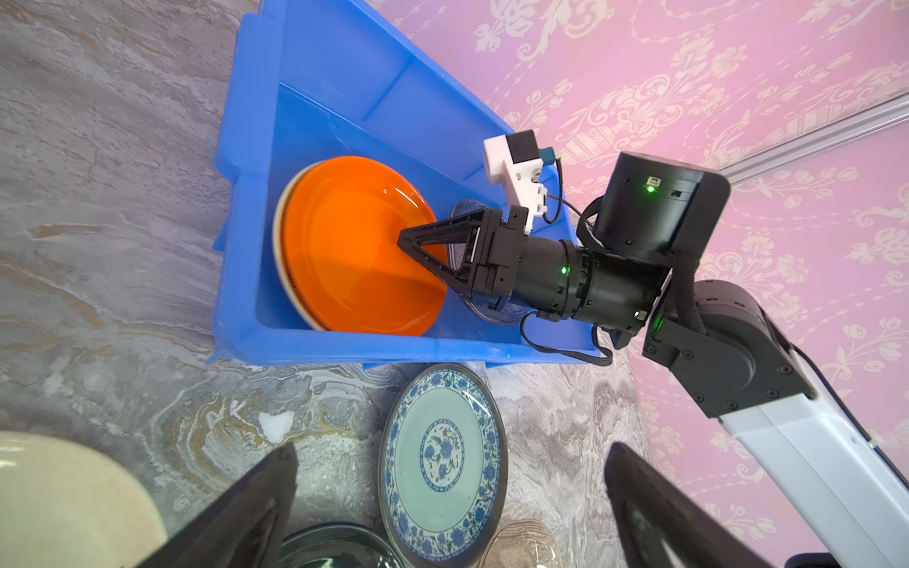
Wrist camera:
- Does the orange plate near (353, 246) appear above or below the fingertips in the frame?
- Above
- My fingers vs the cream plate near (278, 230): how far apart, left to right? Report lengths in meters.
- Left 0.115 m
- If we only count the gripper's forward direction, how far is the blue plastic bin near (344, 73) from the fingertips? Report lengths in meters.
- About 0.252 m
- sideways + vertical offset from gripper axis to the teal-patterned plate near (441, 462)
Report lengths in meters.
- Left 0.008 m, then down 0.176 m
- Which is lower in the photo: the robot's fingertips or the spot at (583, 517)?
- The spot at (583, 517)
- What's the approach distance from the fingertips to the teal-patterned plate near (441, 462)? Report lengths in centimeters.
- About 12.2 cm
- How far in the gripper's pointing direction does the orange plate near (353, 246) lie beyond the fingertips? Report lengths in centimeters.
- About 18.3 cm
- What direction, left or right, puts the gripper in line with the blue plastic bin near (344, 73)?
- Left
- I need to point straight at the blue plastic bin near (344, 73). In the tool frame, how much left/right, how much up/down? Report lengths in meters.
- Left 0.090 m, then up 0.112 m
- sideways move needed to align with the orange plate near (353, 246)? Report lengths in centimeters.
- Left 8.0 cm
